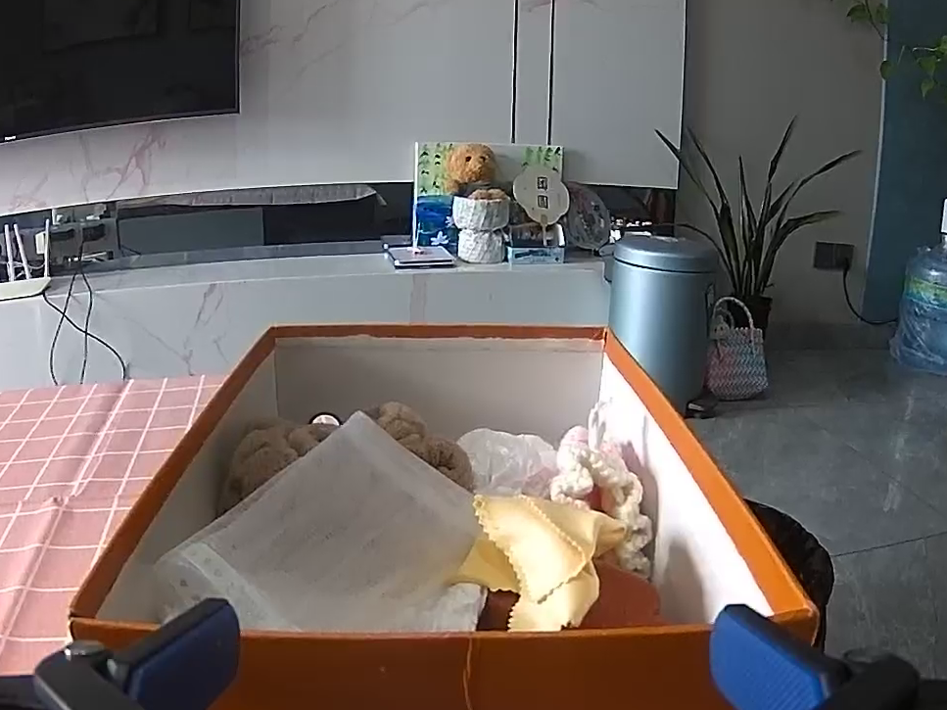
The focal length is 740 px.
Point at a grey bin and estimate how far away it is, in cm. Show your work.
Pixel: (660, 303)
Edges: (608, 317), (708, 328)
Span in the image = sqrt((708 - 608)^2 + (328 - 317)^2) = 101 px
Real span: about 23.2 cm
Depth = focal length * real span / span in the image = 740 * 23.2 / 101 = 170.0 cm
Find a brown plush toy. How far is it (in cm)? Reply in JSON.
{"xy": [266, 456], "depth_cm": 31.6}
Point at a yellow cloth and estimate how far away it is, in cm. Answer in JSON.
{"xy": [540, 557], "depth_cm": 27.8}
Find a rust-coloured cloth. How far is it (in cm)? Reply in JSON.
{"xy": [622, 594], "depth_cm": 27.2}
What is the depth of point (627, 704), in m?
0.188
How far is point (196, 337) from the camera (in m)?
1.603
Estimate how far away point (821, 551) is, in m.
0.724
